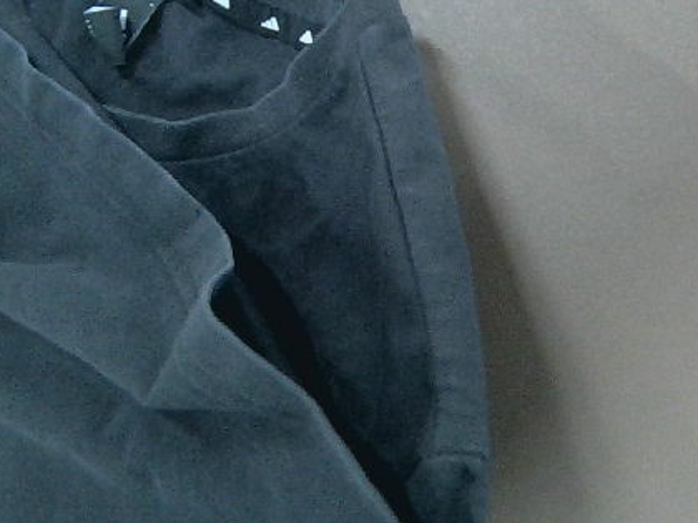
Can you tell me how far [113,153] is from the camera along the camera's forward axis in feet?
0.799

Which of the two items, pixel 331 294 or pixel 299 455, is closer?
pixel 299 455

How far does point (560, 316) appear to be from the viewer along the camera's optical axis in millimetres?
248

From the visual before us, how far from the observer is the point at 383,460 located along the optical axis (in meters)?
0.203

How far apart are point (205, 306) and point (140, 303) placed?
33mm

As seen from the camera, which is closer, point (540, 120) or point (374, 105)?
point (374, 105)

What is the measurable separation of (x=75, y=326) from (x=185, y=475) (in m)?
0.056

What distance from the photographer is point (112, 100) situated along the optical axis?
0.272 metres

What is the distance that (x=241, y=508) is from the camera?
20.7 centimetres

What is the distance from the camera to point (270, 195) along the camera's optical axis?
9.58 inches

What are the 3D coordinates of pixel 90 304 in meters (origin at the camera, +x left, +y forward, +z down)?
(0.077, 0.234, 0.013)

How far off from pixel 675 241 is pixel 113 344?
0.566 ft

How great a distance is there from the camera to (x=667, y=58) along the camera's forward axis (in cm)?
23.3

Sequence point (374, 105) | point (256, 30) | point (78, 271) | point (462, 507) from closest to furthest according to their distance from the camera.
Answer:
1. point (462, 507)
2. point (374, 105)
3. point (78, 271)
4. point (256, 30)

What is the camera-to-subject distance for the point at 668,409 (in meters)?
0.238

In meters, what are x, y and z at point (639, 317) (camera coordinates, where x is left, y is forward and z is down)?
(-0.091, 0.240, 0.018)

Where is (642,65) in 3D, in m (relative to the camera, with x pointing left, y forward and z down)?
(-0.092, 0.236, -0.062)

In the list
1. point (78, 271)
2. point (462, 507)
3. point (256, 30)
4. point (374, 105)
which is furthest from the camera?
point (256, 30)

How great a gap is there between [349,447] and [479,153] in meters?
0.106

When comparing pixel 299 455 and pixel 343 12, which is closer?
pixel 299 455

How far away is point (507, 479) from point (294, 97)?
142 mm

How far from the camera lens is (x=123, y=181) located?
0.241 m

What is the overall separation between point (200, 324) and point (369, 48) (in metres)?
0.092
